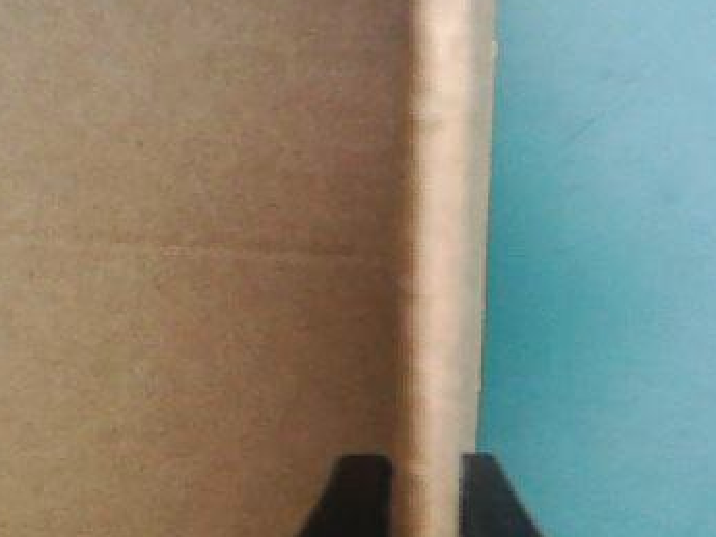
- how far away is the surface at 661,42 from the surface at 503,517
(Unit: cm) Number only.
= 12.3
- I want to know how far the surface at 30,513 is from the camera. (Unit: cm) Number only.
= 20.1
- Kindly provide the distance between the surface at 67,17 and the surface at 553,411. (Unit: cm) Number only.
= 12.0
- So how far away from us is the surface at 640,415 in this picture? (Unit: cm) Number only.
= 20.9
- Which of the surface at 503,517 and the surface at 123,139 is at the front, depth-wise?
= surface at 503,517
- Estimate the camera's range to the surface at 67,17. (Unit: cm) Number only.
= 18.3
